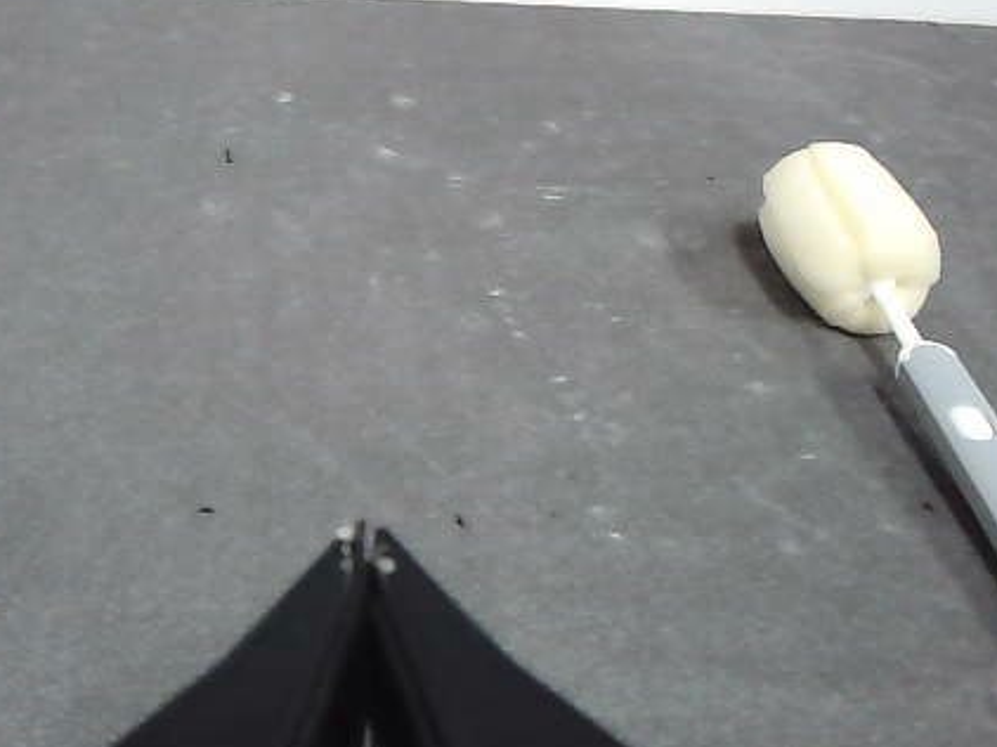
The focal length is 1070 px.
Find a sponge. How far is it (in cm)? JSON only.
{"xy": [837, 218], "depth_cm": 39.8}
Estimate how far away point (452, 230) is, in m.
0.459
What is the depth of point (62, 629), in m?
0.264
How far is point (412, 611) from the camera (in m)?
0.107
